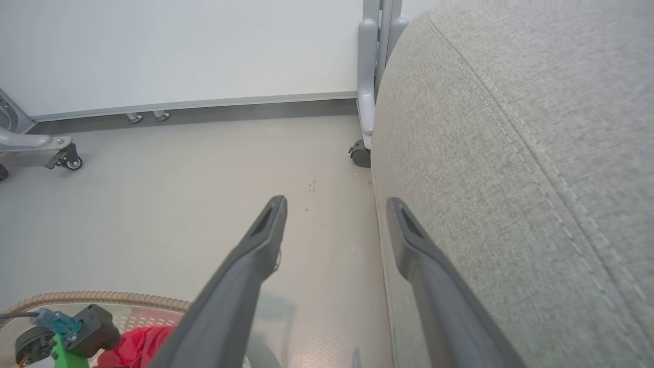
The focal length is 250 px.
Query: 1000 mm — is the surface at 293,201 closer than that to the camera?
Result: Yes
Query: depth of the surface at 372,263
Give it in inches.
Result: 18.0 in
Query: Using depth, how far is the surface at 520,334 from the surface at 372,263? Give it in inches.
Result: 14.3 in
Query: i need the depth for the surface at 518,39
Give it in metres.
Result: 0.165 m
